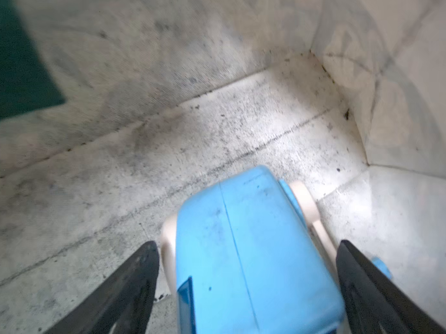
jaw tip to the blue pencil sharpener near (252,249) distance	6 millimetres.
